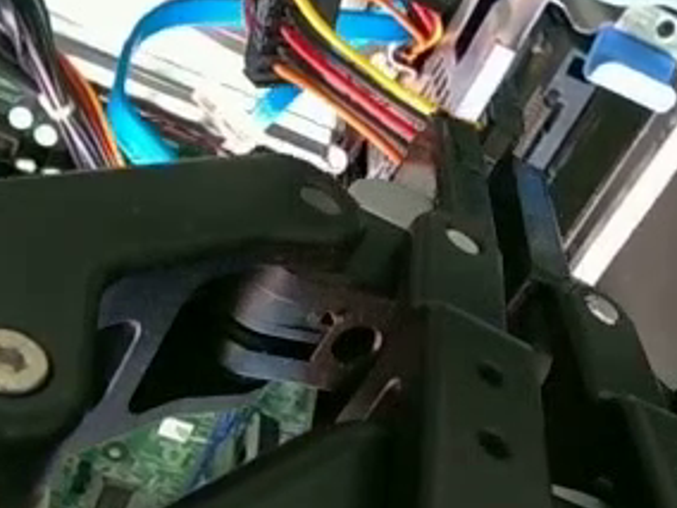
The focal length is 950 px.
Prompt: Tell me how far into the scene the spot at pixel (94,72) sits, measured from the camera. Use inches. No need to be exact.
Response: About 13 inches

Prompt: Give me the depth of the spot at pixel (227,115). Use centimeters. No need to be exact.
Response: About 29 centimeters

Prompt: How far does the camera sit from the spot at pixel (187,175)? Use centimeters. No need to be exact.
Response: About 11 centimeters

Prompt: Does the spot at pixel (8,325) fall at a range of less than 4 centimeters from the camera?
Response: No

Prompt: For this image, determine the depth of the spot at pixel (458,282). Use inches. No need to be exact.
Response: About 5 inches

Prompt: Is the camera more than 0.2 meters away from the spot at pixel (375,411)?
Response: No

